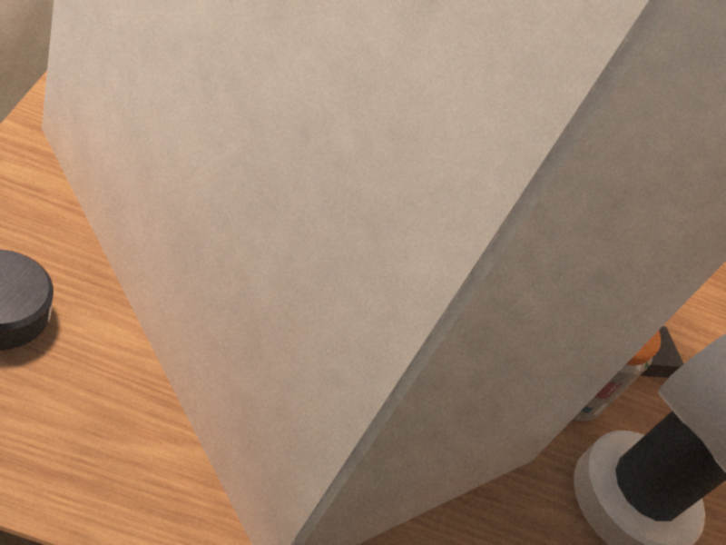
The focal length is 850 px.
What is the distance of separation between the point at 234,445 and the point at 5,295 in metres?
0.224

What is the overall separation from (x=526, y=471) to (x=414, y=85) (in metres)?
0.496

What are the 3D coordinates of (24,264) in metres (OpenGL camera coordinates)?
(-0.282, 0.006, -0.706)

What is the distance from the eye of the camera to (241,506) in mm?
652

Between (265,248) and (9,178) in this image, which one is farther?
(9,178)

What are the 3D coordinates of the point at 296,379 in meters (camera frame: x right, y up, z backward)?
(-0.043, -0.068, -0.543)

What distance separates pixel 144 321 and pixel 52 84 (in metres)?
0.257

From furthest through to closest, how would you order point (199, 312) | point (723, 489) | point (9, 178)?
point (723, 489)
point (9, 178)
point (199, 312)

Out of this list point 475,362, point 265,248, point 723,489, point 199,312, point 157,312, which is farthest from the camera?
point 723,489

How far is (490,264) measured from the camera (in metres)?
0.384

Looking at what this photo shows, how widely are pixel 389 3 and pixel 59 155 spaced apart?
0.538 meters

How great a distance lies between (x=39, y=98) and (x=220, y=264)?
0.420 metres

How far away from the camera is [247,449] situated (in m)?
0.624

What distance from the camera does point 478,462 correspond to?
0.684 metres

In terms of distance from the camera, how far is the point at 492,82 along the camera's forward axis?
0.356 meters

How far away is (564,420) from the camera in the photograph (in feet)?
2.409

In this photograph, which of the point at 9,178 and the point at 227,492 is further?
the point at 9,178

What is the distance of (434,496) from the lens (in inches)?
27.33

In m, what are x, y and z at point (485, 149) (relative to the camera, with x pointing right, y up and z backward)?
(0.053, 0.053, -0.367)

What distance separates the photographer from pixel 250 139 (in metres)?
0.529

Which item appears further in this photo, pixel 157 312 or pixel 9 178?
pixel 9 178

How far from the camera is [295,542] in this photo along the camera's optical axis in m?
0.599

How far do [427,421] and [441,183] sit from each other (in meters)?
0.181
